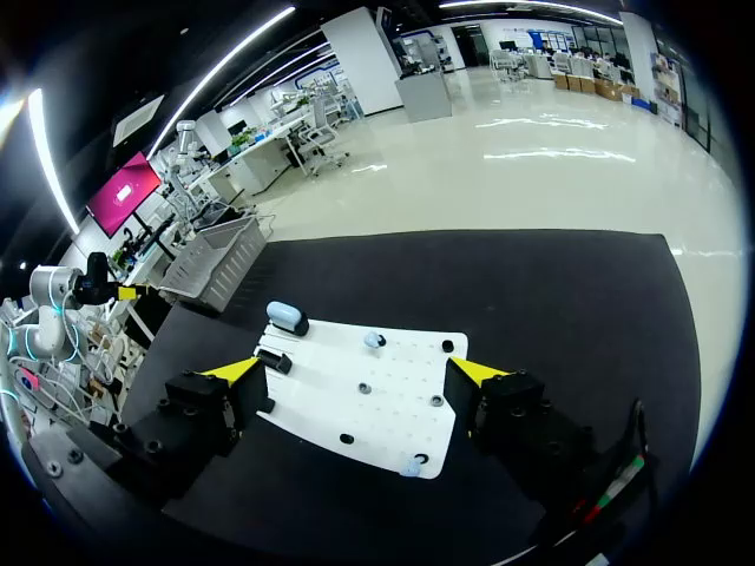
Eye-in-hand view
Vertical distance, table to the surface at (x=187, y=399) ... 22 cm
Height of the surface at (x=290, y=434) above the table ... 0 cm
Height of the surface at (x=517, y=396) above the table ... 18 cm
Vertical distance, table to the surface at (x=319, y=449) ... 0 cm
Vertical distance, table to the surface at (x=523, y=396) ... 18 cm
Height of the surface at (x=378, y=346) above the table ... 2 cm
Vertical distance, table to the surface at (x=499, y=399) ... 18 cm
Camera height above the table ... 26 cm
